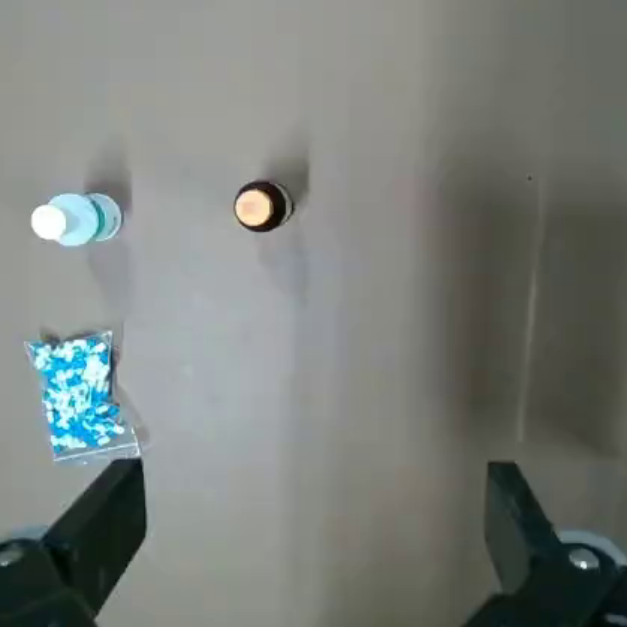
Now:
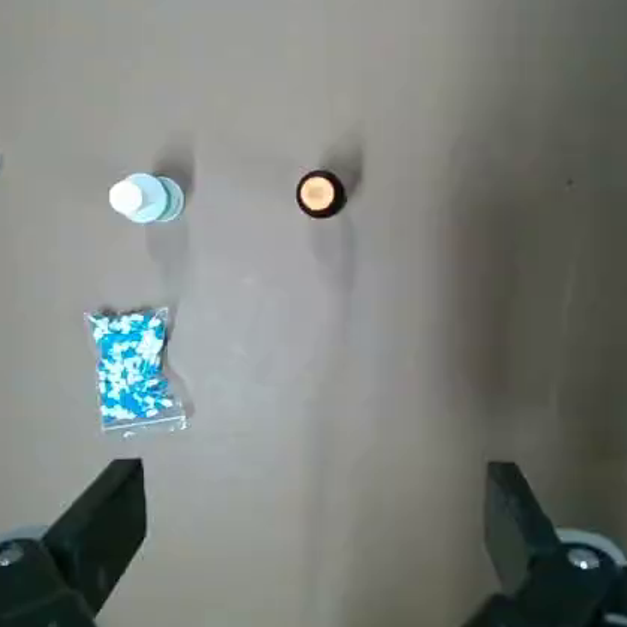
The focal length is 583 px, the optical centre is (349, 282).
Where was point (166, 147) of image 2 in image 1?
[99, 161]
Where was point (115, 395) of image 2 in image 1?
[65, 425]
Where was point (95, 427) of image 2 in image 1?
[46, 456]
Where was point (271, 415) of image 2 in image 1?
[229, 437]
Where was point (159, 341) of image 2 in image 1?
[105, 367]
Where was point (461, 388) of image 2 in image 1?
[425, 399]
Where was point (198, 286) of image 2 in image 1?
[142, 307]
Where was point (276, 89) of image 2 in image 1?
[211, 93]
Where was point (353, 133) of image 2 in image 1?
[297, 138]
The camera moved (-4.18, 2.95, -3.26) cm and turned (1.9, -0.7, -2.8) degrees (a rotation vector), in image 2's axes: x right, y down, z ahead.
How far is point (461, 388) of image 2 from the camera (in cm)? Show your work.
In image 1: (425, 399)
Lens distortion: small
With the camera's turn undone = (425, 399) rotated by (-1.9, 0.7, 2.8) degrees = (427, 423)
Shift in y = 423 - 388 = 35 px
Pixels from centre = 423 - 282 = 141 px
Depth = (focal length * move down - pixels from centre * move ahead) / shift = (583 * 2.95 - 141 * (-3.26)) / 35 = (1719.85 - (-459.66)) / 35 = 2179.51 / 35 = 62.3 cm
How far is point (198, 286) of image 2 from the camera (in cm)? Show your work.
In image 1: (142, 307)
Lens distortion: small
With the camera's turn undone = (142, 307) rotated by (-1.9, 0.7, 2.8) degrees = (148, 316)
Shift in x = 148 - 198 = -50 px
Pixels from centre = 148 - 349 = -201 px
Depth = (focal length * move right - pixels from centre * move ahead) / shift = (583 * (-4.18) - (-201) * (-3.26)) / (-50) = (-2436.94 - 655.26) / (-50) = -3092.2 / (-50) = 61.8 cm
